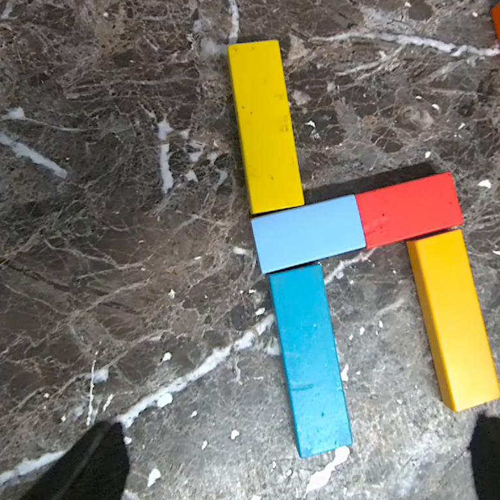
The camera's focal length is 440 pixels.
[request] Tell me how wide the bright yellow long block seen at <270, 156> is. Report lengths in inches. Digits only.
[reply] 1.1
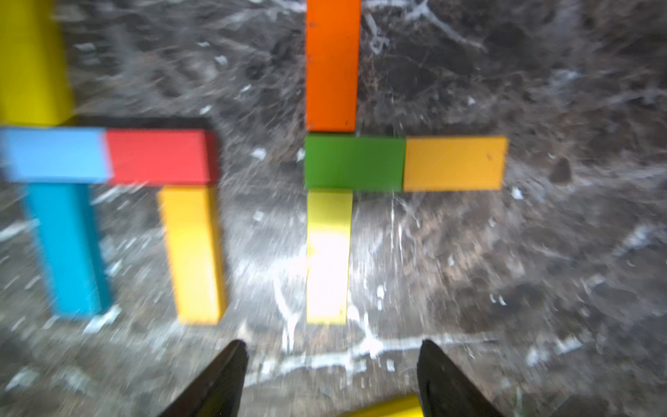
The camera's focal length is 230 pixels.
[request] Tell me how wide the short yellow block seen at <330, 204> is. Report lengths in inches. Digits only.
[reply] 1.1
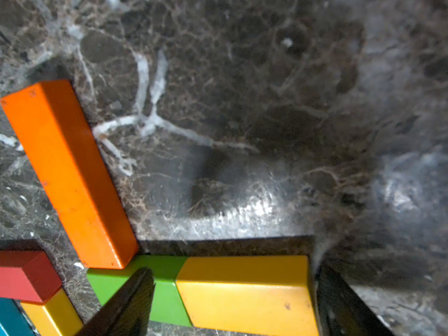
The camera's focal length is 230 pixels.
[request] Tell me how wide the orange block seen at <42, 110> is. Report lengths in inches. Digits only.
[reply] 1.2
